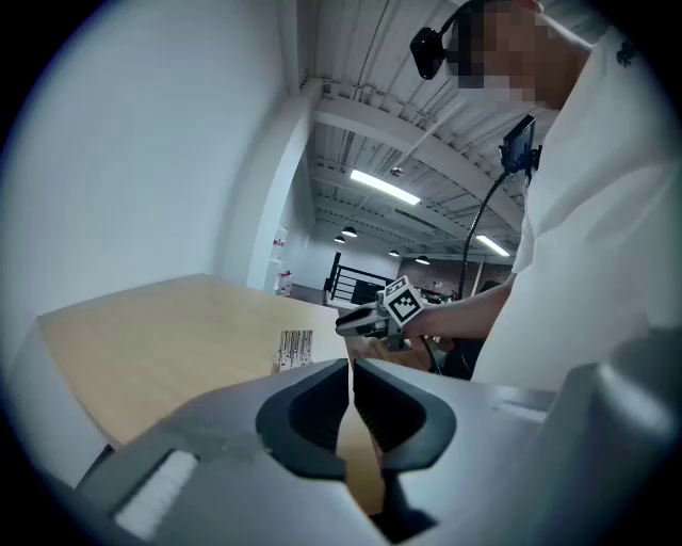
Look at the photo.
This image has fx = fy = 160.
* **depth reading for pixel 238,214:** 122 centimeters
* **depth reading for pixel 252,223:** 126 centimeters
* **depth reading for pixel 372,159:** 258 centimeters
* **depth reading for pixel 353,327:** 36 centimeters
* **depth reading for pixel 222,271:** 126 centimeters
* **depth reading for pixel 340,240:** 462 centimeters
